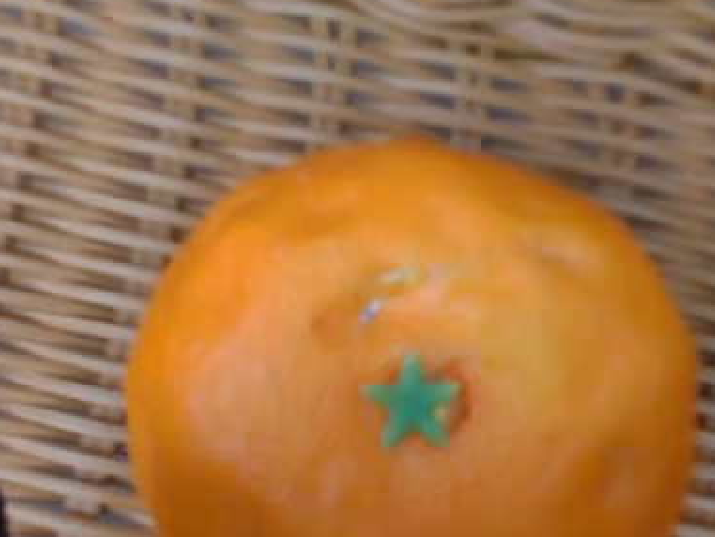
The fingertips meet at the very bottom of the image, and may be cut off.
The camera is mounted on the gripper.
> In the end effector's frame, what displacement reaches the mandarin?
Should be 0.4 cm to the right, 0.4 cm up and 1.5 cm forward.
